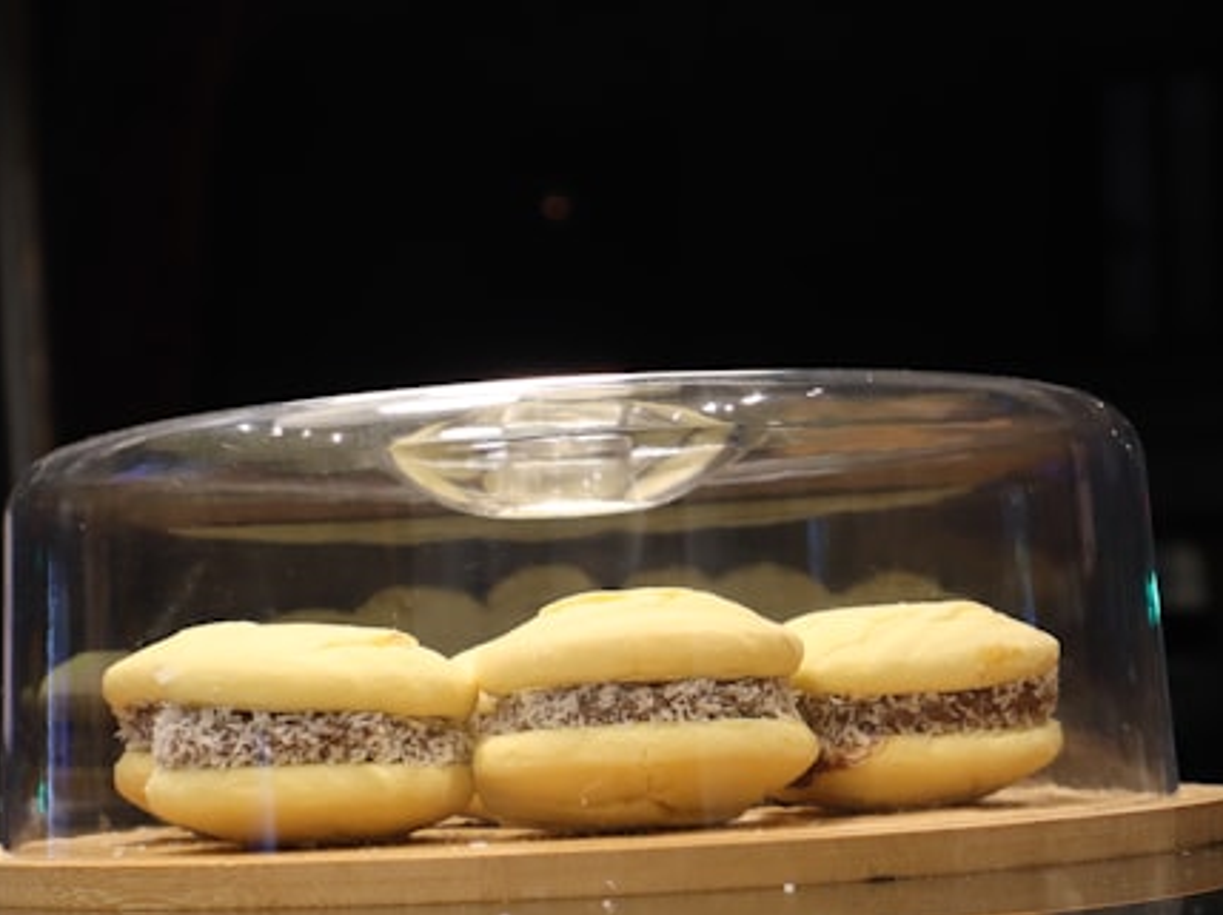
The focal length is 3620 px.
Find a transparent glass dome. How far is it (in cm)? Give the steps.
Pixel: (574, 525)
Endpoints: (9, 560), (1147, 508)
Size in pixels = √((1147 − 9)² + (560 − 508)²) = 1139 px
Physical size ≈ 28.8 cm
Distance = focal length × physical size / size in pixels = 3620 × 28.8 / 1139 = 91.5 cm
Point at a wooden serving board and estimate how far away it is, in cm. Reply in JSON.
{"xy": [588, 876], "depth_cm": 74.4}
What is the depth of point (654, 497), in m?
0.903
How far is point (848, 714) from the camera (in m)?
0.830
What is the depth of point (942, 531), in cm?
92.2
